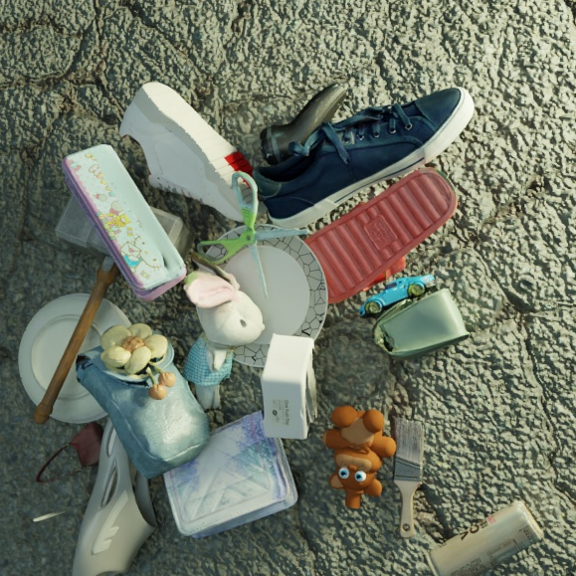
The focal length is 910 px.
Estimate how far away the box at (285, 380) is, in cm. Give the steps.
Edges: (286, 335), (291, 439)
Real size across the view ~ 13.1 cm
Apparent size = sqrt((291 - 286)**2 + (439 - 335)**2) = 104 px
Distance = focal length * real size / apparent size = 910 * 13.1 / 104 = 114.6 cm
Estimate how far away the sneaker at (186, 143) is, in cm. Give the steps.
Edges: (125, 110), (241, 219)
Real size across the view ~ 21.5 cm
Apparent size = sqrt((241 - 125)**2 + (219 - 110)**2) = 159 px
Distance = focal length * real size / apparent size = 910 * 21.5 / 159 = 123.1 cm
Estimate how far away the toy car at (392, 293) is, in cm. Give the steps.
Edges: (359, 310), (434, 277)
Real size across the view ~ 10.5 cm
Apparent size = sqrt((434 - 359)**2 + (310 - 277)**2) = 82 px
Distance = focal length * real size / apparent size = 910 * 10.5 / 82 = 116.5 cm
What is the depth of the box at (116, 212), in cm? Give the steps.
Edges: (77, 151), (166, 291)
Real size across the view ~ 21.1 cm
Apparent size = sqrt((166 - 77)**2 + (291 - 151)**2) = 166 px
Distance = focal length * real size / apparent size = 910 * 21.1 / 166 = 115.7 cm
